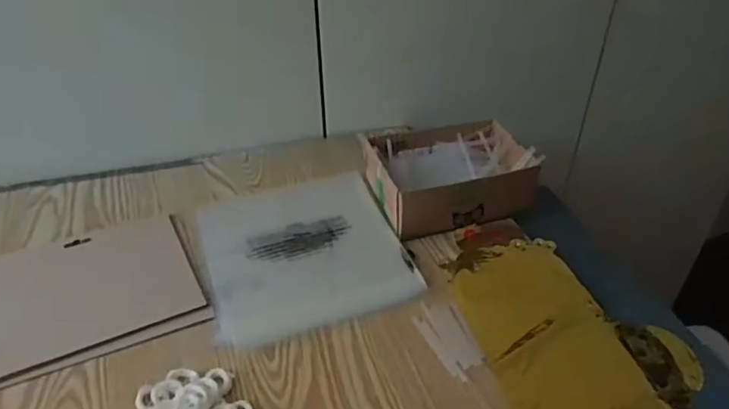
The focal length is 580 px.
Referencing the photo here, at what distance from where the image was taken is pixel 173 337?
1.878 ft

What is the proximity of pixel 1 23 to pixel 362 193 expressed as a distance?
43.8 centimetres

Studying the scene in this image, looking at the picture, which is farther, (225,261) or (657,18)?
(657,18)

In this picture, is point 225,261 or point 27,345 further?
point 225,261

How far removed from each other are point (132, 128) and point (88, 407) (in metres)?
0.40

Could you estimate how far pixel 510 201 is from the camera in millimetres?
684

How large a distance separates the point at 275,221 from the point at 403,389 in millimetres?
277

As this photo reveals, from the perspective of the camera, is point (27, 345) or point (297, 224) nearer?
point (27, 345)

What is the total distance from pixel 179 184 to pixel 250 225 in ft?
0.45

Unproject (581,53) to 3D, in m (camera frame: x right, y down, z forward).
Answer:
(0.364, -0.253, 0.944)

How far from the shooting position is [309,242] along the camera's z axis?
2.193 feet

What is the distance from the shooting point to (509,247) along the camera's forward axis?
66.8 centimetres

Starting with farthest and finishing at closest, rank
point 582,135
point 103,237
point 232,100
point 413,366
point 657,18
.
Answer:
point 582,135 > point 657,18 > point 232,100 > point 103,237 > point 413,366

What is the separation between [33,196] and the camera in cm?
74.6

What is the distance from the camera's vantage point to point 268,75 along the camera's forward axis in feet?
2.62

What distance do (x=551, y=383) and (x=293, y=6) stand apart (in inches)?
21.71

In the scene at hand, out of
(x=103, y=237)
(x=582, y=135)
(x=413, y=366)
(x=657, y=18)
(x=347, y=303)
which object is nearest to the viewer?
(x=413, y=366)

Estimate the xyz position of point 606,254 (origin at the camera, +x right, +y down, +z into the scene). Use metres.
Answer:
(0.475, 0.098, 1.089)

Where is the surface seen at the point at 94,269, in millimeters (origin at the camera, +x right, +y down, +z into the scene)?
(-287, 71, 646)

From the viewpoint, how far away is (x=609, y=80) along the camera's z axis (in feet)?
3.30

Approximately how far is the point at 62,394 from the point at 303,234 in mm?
280

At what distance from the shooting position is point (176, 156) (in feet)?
2.72

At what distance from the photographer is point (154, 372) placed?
54.1cm
